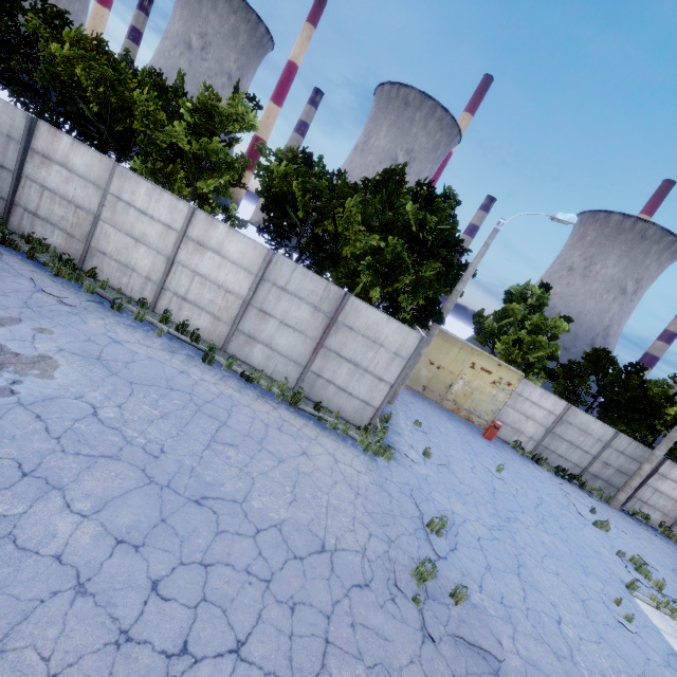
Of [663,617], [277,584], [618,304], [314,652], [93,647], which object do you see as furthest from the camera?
[618,304]

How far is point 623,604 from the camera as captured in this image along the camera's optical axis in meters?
9.73

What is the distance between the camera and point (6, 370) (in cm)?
606

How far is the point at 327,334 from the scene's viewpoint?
11.0 metres

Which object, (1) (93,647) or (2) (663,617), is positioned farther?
(2) (663,617)

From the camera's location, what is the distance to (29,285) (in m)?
8.97

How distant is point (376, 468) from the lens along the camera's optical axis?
9.56 metres

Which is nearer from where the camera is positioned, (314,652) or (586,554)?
(314,652)

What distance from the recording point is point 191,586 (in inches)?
175

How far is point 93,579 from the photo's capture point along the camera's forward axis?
3.97 meters

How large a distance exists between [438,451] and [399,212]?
936 centimetres

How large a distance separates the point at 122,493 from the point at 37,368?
3.36 meters

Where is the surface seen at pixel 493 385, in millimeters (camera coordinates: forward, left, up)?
(19188, -8784, -2668)

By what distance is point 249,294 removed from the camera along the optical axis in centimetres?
1084

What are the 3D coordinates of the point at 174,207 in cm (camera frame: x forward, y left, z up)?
(1055, 513, 407)

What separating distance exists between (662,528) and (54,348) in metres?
29.1

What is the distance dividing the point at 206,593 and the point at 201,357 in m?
6.87

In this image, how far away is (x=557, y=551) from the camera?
418 inches

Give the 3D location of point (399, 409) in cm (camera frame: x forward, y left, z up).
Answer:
(1521, -273, -321)

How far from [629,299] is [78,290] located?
103519mm

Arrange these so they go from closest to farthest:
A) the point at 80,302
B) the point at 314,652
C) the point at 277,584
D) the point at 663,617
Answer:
the point at 314,652, the point at 277,584, the point at 80,302, the point at 663,617

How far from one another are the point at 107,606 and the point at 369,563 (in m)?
4.22
